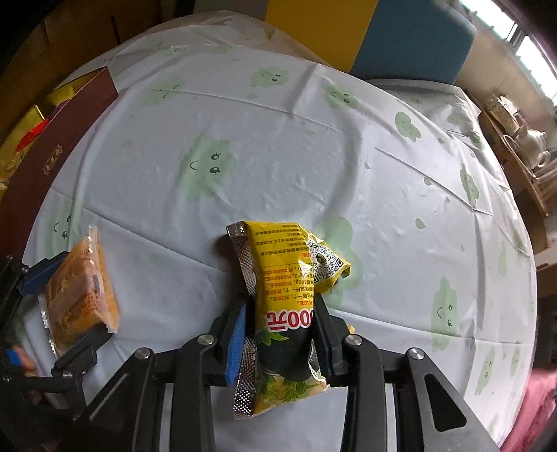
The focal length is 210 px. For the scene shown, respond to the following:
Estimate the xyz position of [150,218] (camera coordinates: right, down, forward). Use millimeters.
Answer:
(-91, -18, 134)

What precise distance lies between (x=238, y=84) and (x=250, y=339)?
0.258m

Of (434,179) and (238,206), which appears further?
(434,179)

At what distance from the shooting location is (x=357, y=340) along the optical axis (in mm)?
75

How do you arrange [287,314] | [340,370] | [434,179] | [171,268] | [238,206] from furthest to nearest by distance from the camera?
[434,179] > [238,206] > [171,268] > [287,314] > [340,370]

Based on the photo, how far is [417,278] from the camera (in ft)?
0.483

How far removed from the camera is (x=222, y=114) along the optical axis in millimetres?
178

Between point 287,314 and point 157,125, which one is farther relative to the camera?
point 157,125

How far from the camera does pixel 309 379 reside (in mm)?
88

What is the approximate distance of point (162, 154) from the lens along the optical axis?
15.4 centimetres

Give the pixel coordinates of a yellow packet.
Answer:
(285, 278)

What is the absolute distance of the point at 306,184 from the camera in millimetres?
161

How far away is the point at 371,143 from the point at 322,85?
111mm

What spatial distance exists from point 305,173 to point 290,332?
4.81 inches

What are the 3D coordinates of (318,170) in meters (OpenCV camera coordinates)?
(0.034, -0.060, 0.168)

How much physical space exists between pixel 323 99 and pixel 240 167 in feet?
0.479

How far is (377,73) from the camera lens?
0.530 meters

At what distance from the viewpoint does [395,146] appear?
198mm
